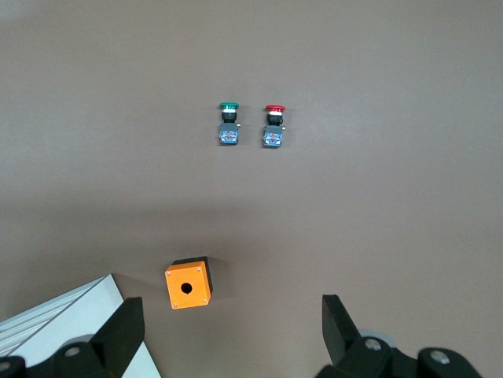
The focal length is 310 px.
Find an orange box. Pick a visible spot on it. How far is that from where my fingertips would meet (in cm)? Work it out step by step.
Where the fingertips would meet: pixel (233, 301), depth ≈ 16.4 cm
Orange box: pixel (187, 276), depth ≈ 58.2 cm
Forward = object depth - fingertip depth = 58.2 - 16.4 = 41.8 cm
Right of the fingertips ≈ -11.5 cm
Down from the fingertips ≈ 10.4 cm
Straight-line distance = sqrt(forward^2 + right^2 + down^2) = sqrt(41.8^2 + (-11.5)^2 + 10.4^2) = 44.6 cm
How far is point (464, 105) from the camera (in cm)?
59.0
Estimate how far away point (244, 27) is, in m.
0.586
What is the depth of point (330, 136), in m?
0.606
